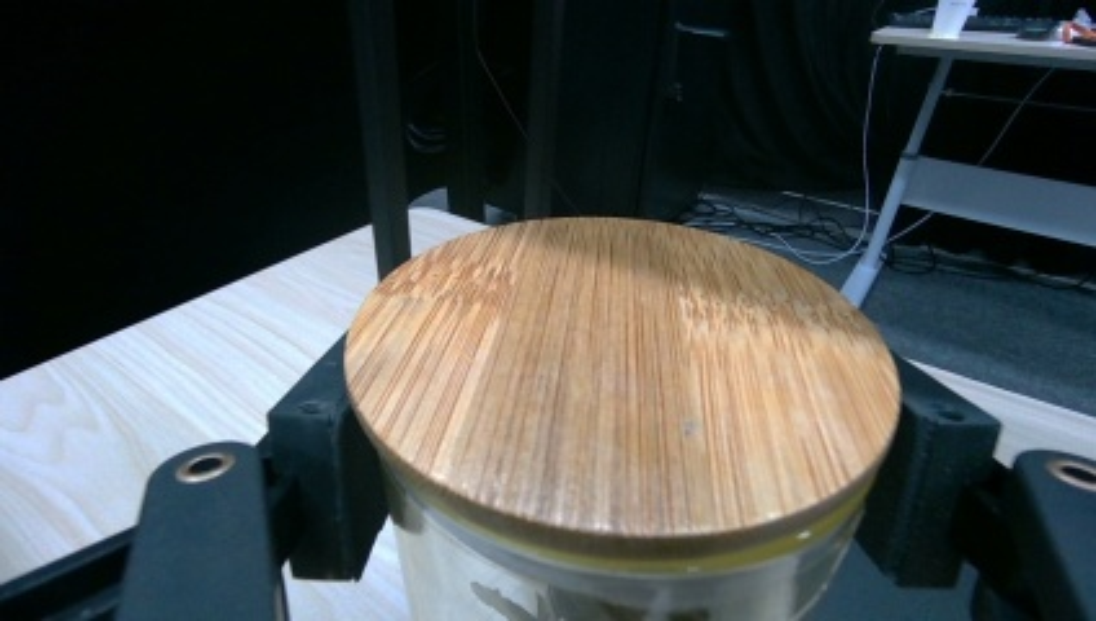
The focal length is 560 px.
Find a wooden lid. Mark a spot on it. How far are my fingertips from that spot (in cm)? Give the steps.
Where the fingertips would meet: pixel (591, 342), depth ~ 11.2 cm
Wooden lid: pixel (621, 384), depth ~ 6.4 cm
Ahead = object depth - fingertip depth = 6.4 - 11.2 = -4.8 cm
Right of the fingertips ~ 0.0 cm
Down from the fingertips ~ 0.2 cm
Distance = sqrt(ahead**2 + right**2 + down**2) = sqrt((-4.8)**2 + 0.0**2 + 0.2**2) = 4.8 cm
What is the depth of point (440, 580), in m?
0.063
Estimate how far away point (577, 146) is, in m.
1.651
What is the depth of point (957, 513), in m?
0.069
